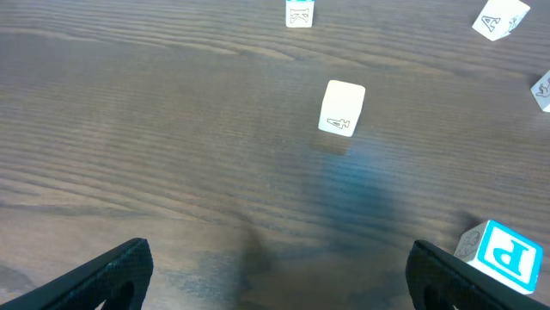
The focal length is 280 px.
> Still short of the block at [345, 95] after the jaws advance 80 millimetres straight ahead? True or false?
True
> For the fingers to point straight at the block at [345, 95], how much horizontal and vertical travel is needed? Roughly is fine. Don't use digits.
Fifty-three millimetres right and nineteen millimetres up
